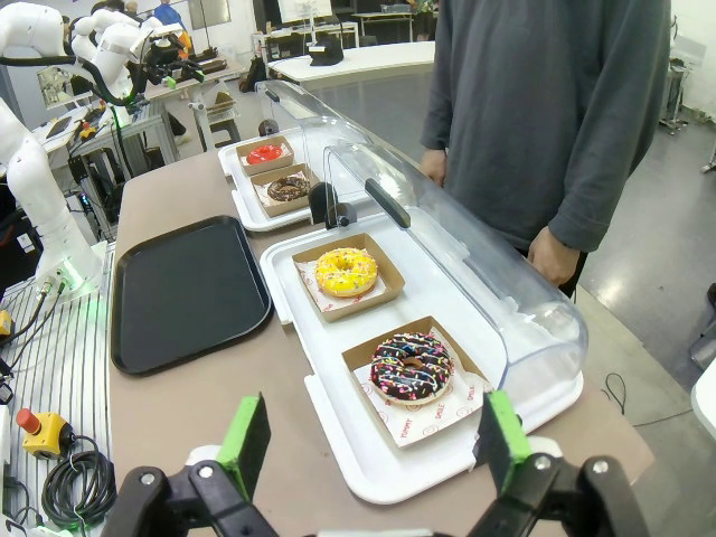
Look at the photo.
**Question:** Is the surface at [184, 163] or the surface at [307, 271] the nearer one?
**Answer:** The surface at [307, 271].

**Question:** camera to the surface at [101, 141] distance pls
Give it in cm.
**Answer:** ~197.1 centimetres.

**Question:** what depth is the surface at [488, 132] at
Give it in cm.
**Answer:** ~58.3 centimetres.

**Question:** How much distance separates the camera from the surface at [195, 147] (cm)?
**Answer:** ~306.4 centimetres.

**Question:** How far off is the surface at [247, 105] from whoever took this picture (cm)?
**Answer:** ~340.8 centimetres.

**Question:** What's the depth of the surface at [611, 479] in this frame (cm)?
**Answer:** ~7.6 centimetres.

